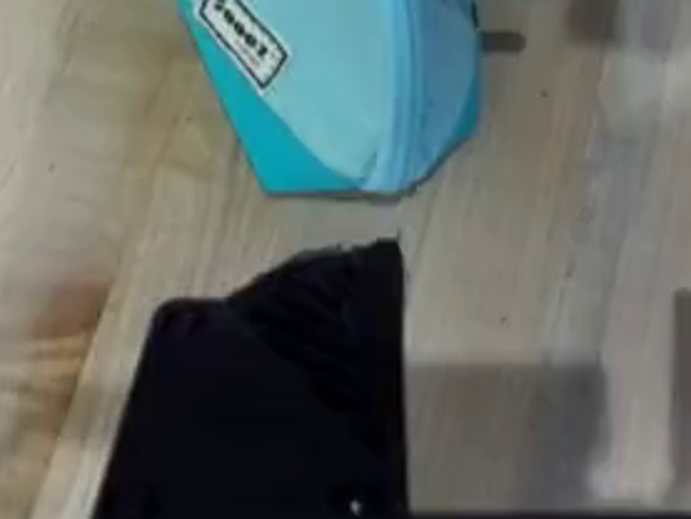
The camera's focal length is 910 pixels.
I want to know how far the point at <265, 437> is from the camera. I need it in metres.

It's roughly 0.106m from the lens.

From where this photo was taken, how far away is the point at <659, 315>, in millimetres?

Maybe 293mm.

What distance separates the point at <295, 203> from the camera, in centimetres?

About 29.9cm.

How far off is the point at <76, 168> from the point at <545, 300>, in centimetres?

15.8cm

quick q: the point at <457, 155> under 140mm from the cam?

No.

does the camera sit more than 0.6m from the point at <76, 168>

No.

